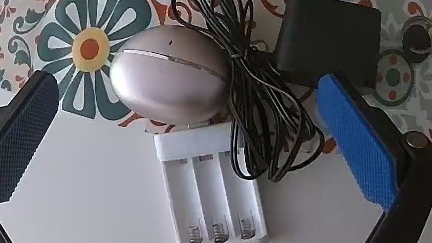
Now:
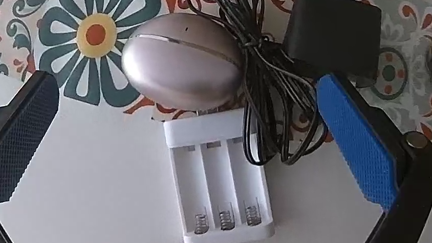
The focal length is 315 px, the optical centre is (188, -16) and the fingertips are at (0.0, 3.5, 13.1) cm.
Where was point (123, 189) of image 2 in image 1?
[120, 199]
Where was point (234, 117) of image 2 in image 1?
[224, 130]
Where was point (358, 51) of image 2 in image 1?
[355, 56]
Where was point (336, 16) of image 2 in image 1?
[328, 20]
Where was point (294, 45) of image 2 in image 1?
[284, 54]
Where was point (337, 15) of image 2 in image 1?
[329, 19]
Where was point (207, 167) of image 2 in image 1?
[199, 180]
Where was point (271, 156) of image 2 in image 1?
[262, 169]
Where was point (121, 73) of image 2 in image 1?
[112, 88]
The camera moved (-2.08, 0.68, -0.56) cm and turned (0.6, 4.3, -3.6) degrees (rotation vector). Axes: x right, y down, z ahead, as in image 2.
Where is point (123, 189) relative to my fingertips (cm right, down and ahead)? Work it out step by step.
Same point in image 1: (120, 199)
Lens distortion: too large to triangulate
Estimated depth: about 14.8 cm
Right of the camera: about -3.6 cm
Down from the camera: about 11.6 cm
From the fingertips = (right, down, depth) - fingertips = (-3.6, 11.6, 14.8) - (0.0, 3.5, 13.1) = (-3.6, 8.1, 1.7) cm
If I closed now, would that point be between the fingertips? no
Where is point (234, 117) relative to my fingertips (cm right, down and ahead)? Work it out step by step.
Same point in image 1: (224, 130)
Lens distortion: large, but it has little effect on this depth
Without the rotation = (224, 130) rotated by (-0.6, -4.3, 3.6) degrees = (191, 135)
Parallax in x = 191 - 234 = -43 px
Pixels from centre = 191 - 188 = 3 px
Depth = (focal length * move right - pixels from centre * move ahead) / parallax = (315 * (-2.08) - 3 * (-0.56)) / (-43) = (-655.2 - (-1.68)) / (-43) = -653.52 / (-43) = 15.2 cm
Right of the camera: about 2.4 cm
Down from the camera: about 6.9 cm
From the fingertips = (right, down, depth) - fingertips = (2.4, 6.9, 15.2) - (0.0, 3.5, 13.1) = (2.4, 3.4, 2.1) cm
If I closed now, would that point be between the fingertips? no
